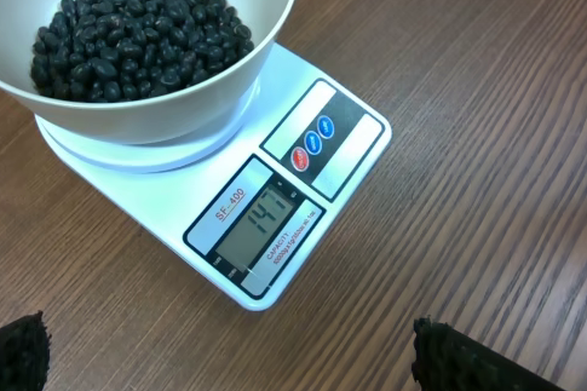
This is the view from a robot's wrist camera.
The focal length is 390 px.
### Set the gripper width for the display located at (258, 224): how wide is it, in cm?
1.9

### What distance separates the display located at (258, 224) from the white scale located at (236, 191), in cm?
2.3

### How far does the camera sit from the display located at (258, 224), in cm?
22.6

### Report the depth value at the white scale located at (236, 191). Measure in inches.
9.0

